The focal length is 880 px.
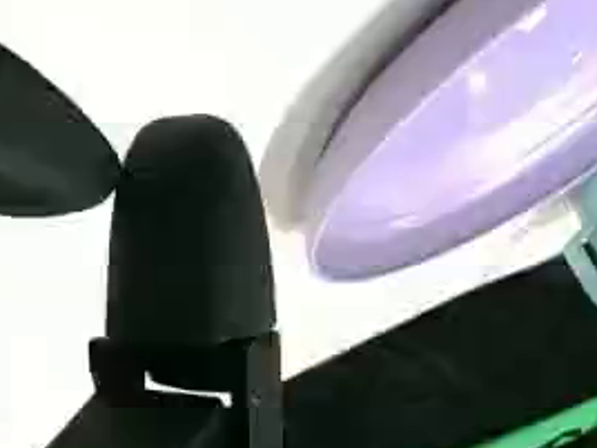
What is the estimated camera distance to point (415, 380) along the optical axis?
93.0cm

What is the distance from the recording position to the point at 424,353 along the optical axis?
0.949 metres

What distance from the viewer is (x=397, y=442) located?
885 mm

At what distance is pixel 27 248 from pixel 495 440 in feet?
2.495

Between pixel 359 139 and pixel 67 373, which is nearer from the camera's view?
pixel 359 139

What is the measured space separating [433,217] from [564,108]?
0.068 metres

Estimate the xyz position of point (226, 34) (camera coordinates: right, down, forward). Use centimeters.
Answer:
(-1.8, -4.6, 22.2)

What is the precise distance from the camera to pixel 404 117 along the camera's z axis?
9.97 inches

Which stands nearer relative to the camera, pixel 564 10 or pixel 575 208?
pixel 564 10

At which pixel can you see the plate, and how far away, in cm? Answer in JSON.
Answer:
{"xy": [578, 70], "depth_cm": 37.0}

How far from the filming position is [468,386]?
3.097ft

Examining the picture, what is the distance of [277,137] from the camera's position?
28.3 centimetres

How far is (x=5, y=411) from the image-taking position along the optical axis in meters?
0.359

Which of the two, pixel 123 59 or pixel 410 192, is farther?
pixel 410 192

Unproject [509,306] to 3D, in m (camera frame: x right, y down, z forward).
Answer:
(0.229, 0.094, 1.011)

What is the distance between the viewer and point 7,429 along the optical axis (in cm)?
38.1

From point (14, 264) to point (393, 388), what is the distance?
703 mm

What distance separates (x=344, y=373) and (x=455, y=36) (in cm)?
68.3
